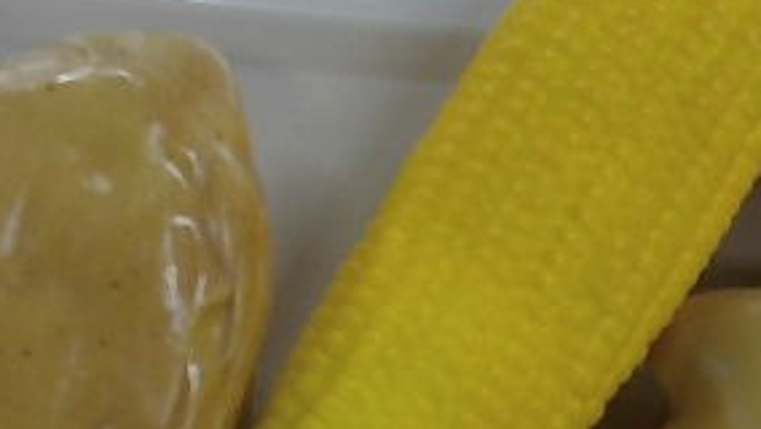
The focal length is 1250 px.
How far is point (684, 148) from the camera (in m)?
0.20
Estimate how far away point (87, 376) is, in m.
0.17
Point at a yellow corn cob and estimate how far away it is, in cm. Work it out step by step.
Pixel: (593, 156)
Endpoints: (398, 180), (647, 341)
Span in pixels = √((647 - 398)² + (341 - 180)²) = 297 px
True span ≈ 4.7 cm
Distance from the camera = focal length · true span / span in pixels = 1250 · 4.7 / 297 = 19.8 cm
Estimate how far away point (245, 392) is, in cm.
18.3
